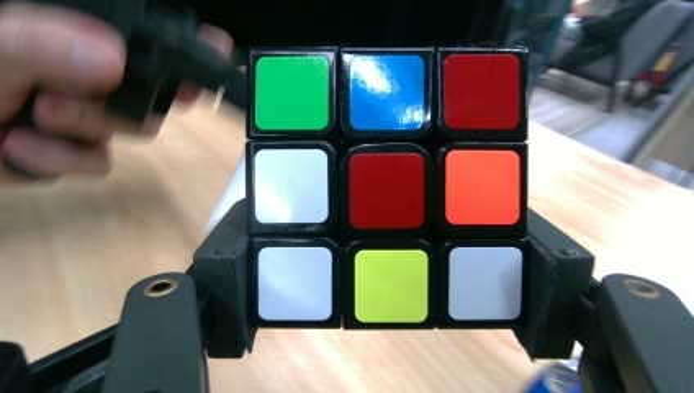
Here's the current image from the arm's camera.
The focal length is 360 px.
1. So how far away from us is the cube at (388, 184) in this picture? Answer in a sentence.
The camera depth at the cube at (388, 184) is 0.076 meters.
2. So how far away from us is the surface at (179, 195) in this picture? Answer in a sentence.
The camera depth at the surface at (179, 195) is 0.259 meters.
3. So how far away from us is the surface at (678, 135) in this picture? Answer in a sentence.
The camera depth at the surface at (678, 135) is 1.191 meters.
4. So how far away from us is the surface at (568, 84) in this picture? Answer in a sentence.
The camera depth at the surface at (568, 84) is 3.087 meters.
